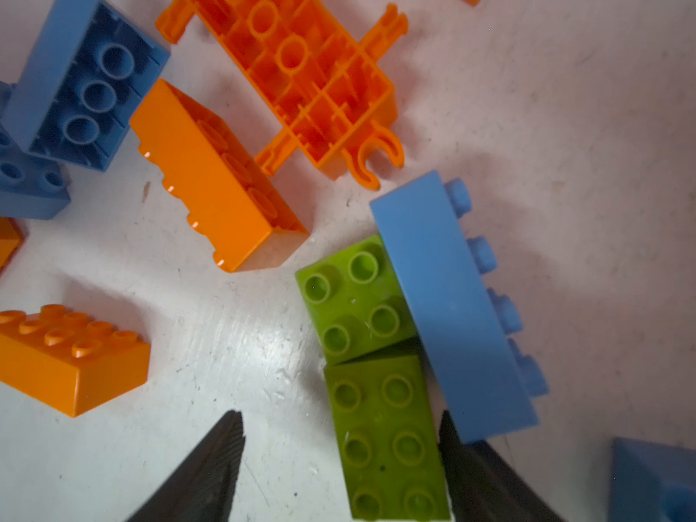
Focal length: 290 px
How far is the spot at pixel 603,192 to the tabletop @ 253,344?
Somewhere around 13.4 centimetres.
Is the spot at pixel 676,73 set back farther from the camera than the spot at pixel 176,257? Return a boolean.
false
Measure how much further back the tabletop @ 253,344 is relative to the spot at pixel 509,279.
Around 2.4 centimetres deeper.
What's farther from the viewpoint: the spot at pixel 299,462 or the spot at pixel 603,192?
The spot at pixel 299,462 is further away.
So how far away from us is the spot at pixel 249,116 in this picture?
That's 12.0 centimetres.
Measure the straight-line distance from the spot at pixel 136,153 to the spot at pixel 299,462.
It's about 15.0 centimetres.
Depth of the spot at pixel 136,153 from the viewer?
13.6 centimetres from the camera.
